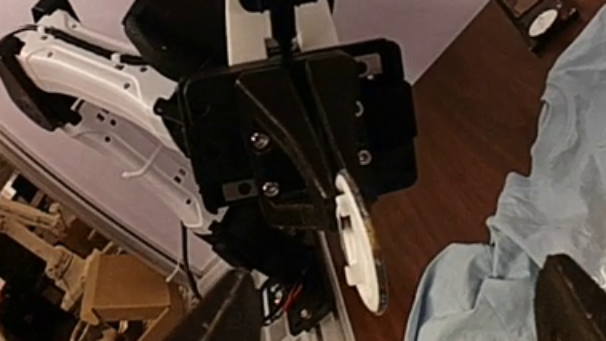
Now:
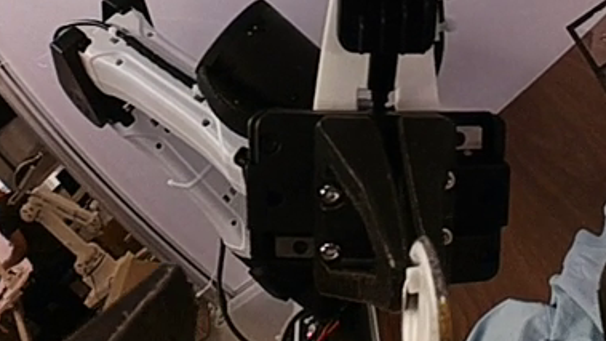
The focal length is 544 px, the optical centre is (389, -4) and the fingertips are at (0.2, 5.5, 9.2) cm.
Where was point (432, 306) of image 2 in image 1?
[361, 225]
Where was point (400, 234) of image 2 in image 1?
[325, 169]
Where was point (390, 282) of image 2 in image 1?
[325, 211]
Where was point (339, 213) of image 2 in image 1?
[271, 155]
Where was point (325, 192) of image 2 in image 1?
[256, 139]
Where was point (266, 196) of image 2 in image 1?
[205, 151]
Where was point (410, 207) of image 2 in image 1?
[328, 143]
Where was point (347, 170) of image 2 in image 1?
[270, 119]
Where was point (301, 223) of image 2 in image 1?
[241, 169]
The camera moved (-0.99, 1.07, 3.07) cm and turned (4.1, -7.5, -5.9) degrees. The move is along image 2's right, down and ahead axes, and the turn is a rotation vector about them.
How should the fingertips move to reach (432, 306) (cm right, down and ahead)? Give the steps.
Match in image 1: (361, 225)
Lens distortion: too large to triangulate
Estimated depth ≈ 9.8 cm
Right of the camera ≈ 0.9 cm
Down from the camera ≈ 6.3 cm
From the fingertips = (right, down, depth) − fingertips = (0.9, 6.3, 9.8) − (0.2, 5.5, 9.2) = (0.7, 0.8, 0.6) cm
If I closed now, would that point be between the fingertips? maybe
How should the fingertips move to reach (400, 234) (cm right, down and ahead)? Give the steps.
Match in image 1: (325, 169)
Lens distortion: too large to triangulate
Estimated depth ≈ 12.8 cm
Right of the camera ≈ 0.3 cm
Down from the camera ≈ 6.0 cm
From the fingertips = (right, down, depth) − fingertips = (0.3, 6.0, 12.8) − (0.2, 5.5, 9.2) = (0.1, 0.5, 3.6) cm
If I closed now, would that point be between the fingertips? no
